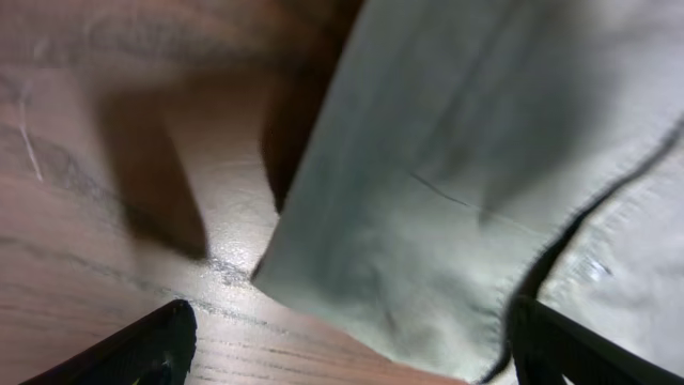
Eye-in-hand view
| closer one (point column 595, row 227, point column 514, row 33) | Point column 514, row 33. |
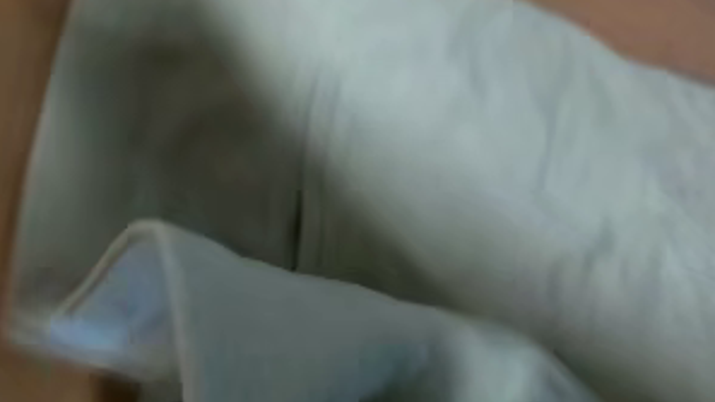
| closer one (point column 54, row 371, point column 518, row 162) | Point column 54, row 371. |
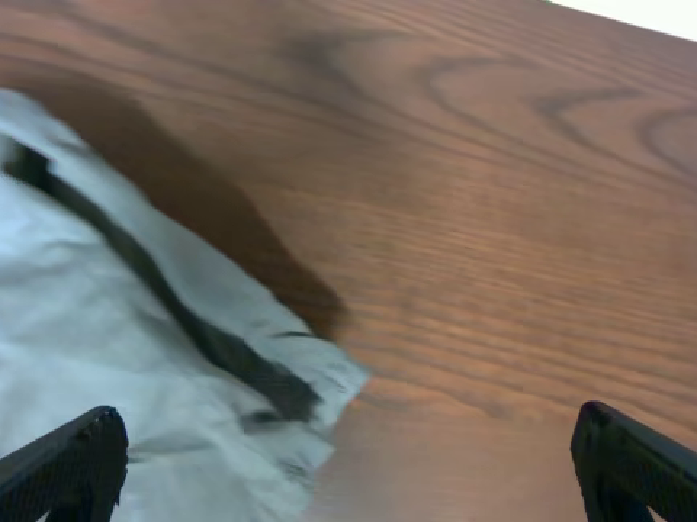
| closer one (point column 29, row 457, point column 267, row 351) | Point column 29, row 457. |
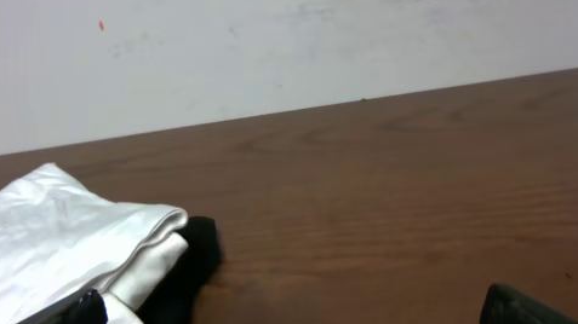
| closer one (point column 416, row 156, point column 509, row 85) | Point column 416, row 156. |
